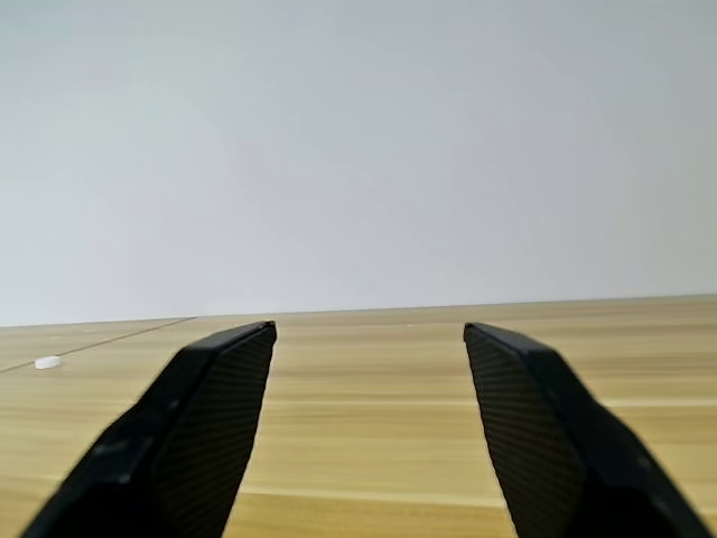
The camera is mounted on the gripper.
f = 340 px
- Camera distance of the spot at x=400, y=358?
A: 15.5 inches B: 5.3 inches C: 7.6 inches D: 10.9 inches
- A
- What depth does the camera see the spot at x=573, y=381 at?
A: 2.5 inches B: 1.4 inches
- A
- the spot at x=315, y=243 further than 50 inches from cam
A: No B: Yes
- A
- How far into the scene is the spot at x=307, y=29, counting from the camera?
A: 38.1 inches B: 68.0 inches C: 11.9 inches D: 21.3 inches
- D
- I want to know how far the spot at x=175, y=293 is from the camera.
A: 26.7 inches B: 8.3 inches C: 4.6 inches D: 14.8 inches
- A
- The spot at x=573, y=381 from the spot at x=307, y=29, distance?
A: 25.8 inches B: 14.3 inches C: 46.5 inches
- A
